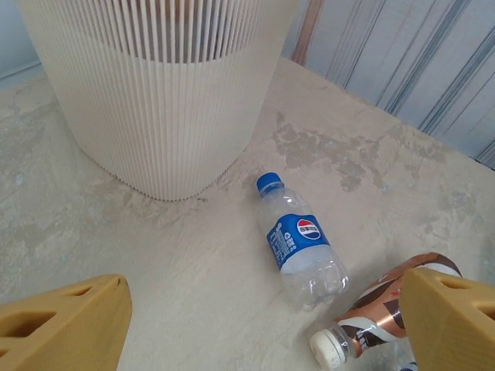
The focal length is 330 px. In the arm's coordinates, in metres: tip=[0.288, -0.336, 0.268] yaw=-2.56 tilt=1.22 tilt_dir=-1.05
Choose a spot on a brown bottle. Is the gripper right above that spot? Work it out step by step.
Brown bottle: at (391, 303)
Where the gripper would land: below the picture
Gap right in the picture ≈ 0.161 m
Gap up in the picture ≈ 0.080 m
Picture right, in the arm's axes = (cos(yaw), sin(yaw)) = (cos(-2.56), sin(-2.56)) = (-0.836, -0.549)
Picture up, in the arm's axes = (-sin(yaw), cos(yaw)) = (0.549, -0.836)
Move = gap right * picture right + gap up * picture up = 0.161 * (-0.836, -0.549) + 0.080 * (0.549, -0.836) = (-0.091, -0.155) m
Goal = tip + move = (0.288, -0.336) + (-0.091, -0.155) = (0.197, -0.491) m
Distance to move = sqrt((-0.091)^2 + (-0.155)^2) = 0.180 m
Lined up (within 0.02 m)? 0.180 >= 0.02, so no
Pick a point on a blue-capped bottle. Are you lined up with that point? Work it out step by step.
Blue-capped bottle: at (299, 247)
Where the gripper would land: below the picture
Gap right in the picture ≈ 0.074 m
Gap up in the picture ≈ 0.125 m
Picture right, in the arm's axes = (cos(yaw), sin(yaw)) = (cos(-2.56), sin(-2.56)) = (-0.836, -0.549)
Picture up, in the arm's axes = (-sin(yaw), cos(yaw)) = (0.549, -0.836)
Move = gap right * picture right + gap up * picture up = 0.074 * (-0.836, -0.549) + 0.125 * (0.549, -0.836) = (0.007, -0.145) m
Goal = tip + move = (0.288, -0.336) + (0.007, -0.145) = (0.295, -0.481) m
Distance to move = sqrt(0.007^2 + (-0.145)^2) = 0.145 m
Lined up (within 0.02 m)? 0.145 >= 0.02, so no
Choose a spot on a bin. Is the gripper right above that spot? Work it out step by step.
Bin: at (160, 89)
Where the gripper would land: below the picture
Gap right in the picture ≈ -0.067 m
Gap up in the picture ≈ 0.180 m
Picture right, in the arm's axes = (cos(yaw), sin(yaw)) = (cos(-2.56), sin(-2.56)) = (-0.836, -0.549)
Picture up, in the arm's axes = (-sin(yaw), cos(yaw)) = (0.549, -0.836)
Move = gap right * picture right + gap up * picture up = -0.067 * (-0.836, -0.549) + 0.180 * (0.549, -0.836) = (0.155, -0.114) m
Goal = tip + move = (0.288, -0.336) + (0.155, -0.114) = (0.443, -0.450) m
Distance to move = sqrt(0.155^2 + (-0.114)^2) = 0.192 m
Lined up (within 0.02 m)? 0.192 >= 0.02, so no
